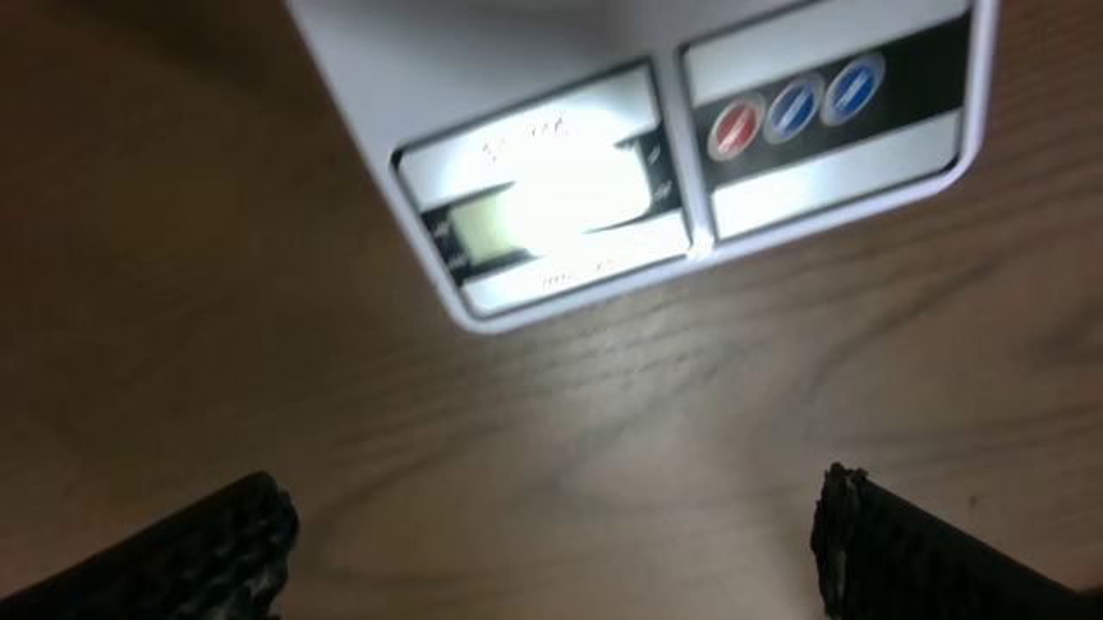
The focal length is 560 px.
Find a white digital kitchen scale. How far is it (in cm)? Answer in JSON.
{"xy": [610, 140], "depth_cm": 14.1}
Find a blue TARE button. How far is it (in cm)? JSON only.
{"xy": [852, 92], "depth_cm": 13.7}
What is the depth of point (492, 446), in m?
0.212
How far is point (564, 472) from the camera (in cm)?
21.9
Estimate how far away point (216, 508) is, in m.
0.076
